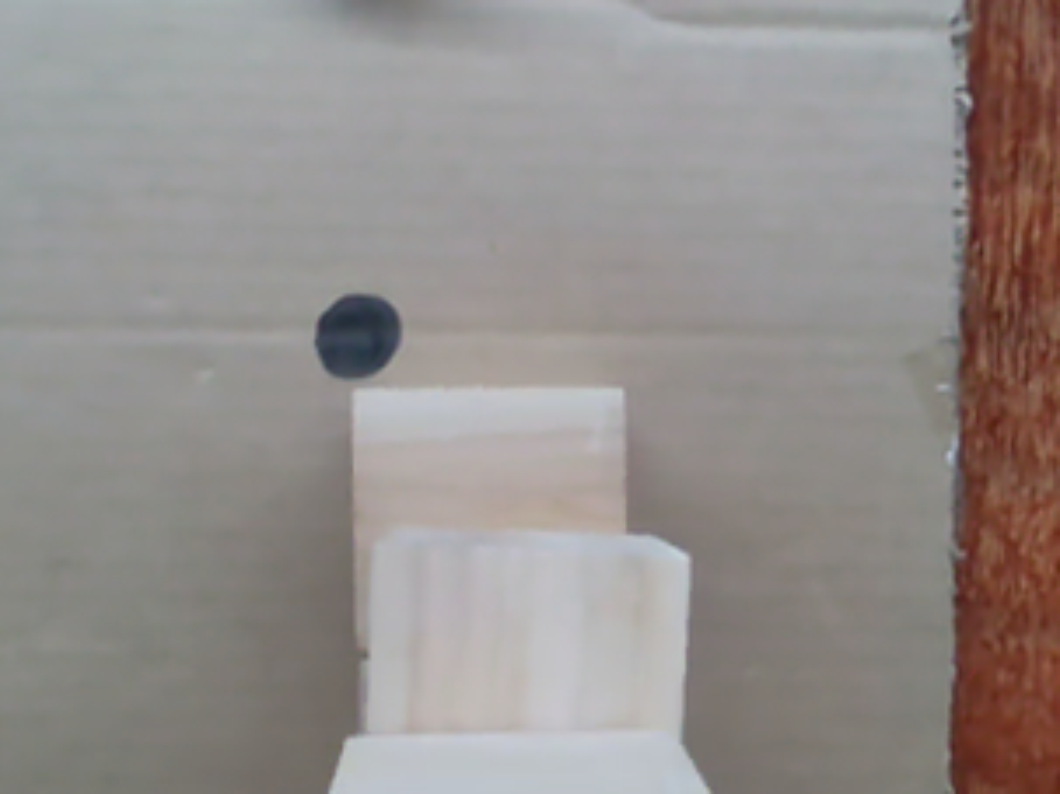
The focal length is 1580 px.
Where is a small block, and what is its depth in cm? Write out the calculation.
Position in the image: (526, 634)
Edge pixels: (374, 630), (688, 638)
Size in pixels = √((688 − 374)² + (638 − 630)²) = 314 px
Physical size ≈ 5.8 cm
Depth = focal length × physical size ÷ size in pixels = 1580 × 5.8 ÷ 314 = 29.2 cm
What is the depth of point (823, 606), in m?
0.415
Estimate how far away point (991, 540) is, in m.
0.423
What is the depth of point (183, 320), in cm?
40.0
